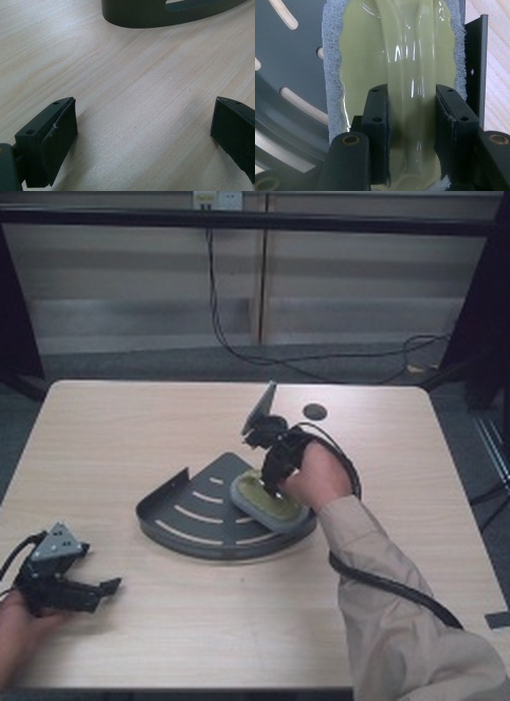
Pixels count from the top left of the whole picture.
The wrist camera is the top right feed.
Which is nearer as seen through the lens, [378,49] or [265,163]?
[378,49]

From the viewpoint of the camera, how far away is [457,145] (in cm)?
7.7

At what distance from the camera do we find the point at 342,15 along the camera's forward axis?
0.115 metres

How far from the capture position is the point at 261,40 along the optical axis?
0.166 metres

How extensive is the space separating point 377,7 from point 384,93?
0.121 feet

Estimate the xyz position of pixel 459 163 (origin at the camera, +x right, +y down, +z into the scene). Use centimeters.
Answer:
(2.7, 2.4, 7.9)

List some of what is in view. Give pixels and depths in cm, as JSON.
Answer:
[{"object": "glossy yellow-green handle ridge", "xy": [399, 31], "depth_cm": 9.3}]

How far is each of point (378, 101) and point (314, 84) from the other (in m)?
0.095

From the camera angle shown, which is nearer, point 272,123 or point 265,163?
point 265,163

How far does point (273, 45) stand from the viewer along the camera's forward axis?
167 mm

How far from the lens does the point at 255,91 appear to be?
0.171 meters

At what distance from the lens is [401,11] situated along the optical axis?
93 mm

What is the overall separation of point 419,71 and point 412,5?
0.028 meters

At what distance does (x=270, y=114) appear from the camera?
0.173 metres

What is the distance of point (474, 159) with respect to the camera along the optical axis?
76 mm

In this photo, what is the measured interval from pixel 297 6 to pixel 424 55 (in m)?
0.113

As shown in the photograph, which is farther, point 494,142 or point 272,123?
point 272,123

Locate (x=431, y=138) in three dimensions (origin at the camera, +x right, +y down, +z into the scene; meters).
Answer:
(0.020, 0.018, 0.096)
